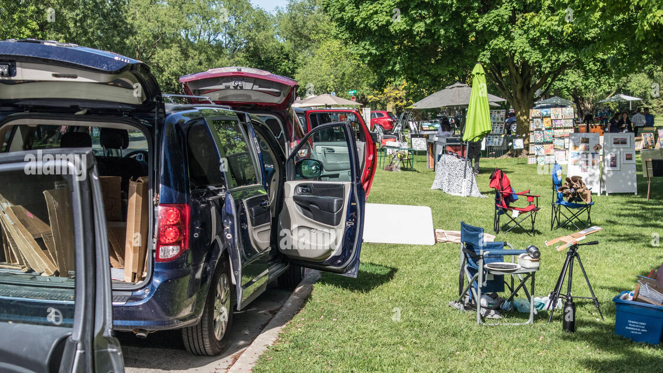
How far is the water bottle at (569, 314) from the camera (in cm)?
635.5
